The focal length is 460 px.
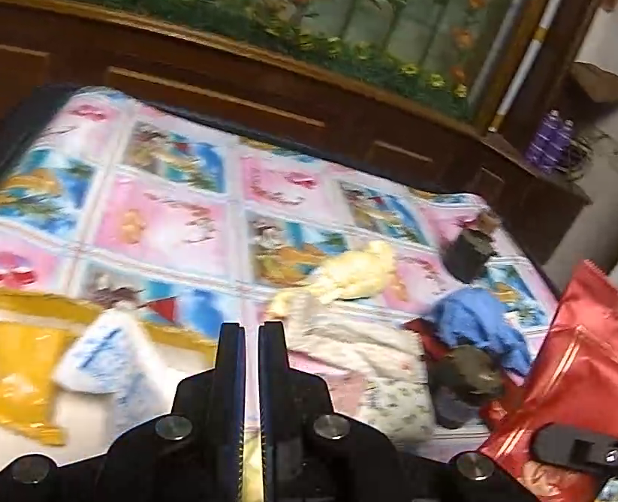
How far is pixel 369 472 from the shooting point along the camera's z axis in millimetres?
70

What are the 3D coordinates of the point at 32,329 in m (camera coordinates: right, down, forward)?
(-0.164, 0.050, 0.240)

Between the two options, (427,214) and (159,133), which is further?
(427,214)

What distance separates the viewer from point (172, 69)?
1155mm

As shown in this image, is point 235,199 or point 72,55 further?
point 72,55

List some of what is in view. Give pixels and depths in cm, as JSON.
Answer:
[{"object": "blue cloth", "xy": [479, 322], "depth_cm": 42.0}, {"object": "cream plush", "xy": [359, 273], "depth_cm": 44.0}, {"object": "yellow pouch", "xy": [21, 386], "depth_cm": 21.6}, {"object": "white-blue packet", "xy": [115, 363], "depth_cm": 24.9}, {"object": "patterned cloth", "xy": [167, 205], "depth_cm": 45.4}]

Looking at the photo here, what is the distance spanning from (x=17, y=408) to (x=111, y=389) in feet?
0.187

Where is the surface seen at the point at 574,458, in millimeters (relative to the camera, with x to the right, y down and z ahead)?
(128, 99, 176)

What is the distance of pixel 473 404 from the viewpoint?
0.348 metres

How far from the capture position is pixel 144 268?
37.4cm

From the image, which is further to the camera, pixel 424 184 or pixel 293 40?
pixel 293 40

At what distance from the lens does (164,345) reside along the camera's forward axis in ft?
0.942

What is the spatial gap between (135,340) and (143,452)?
21.3cm

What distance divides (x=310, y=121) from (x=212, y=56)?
0.355 meters

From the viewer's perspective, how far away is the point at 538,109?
4.952ft

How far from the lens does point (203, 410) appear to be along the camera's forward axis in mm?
89

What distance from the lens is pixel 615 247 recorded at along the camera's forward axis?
4.884 ft

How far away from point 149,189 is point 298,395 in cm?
41.2
